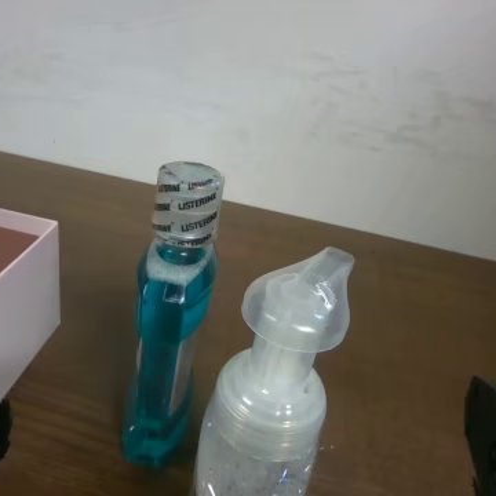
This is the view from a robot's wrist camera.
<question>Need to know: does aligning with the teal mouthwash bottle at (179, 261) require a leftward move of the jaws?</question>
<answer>yes</answer>
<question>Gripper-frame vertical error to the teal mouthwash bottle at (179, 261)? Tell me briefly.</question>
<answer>Move 0.9 inches down.</answer>
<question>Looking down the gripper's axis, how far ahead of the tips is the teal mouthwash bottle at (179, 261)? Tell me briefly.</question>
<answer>4.6 inches along the approach axis.</answer>
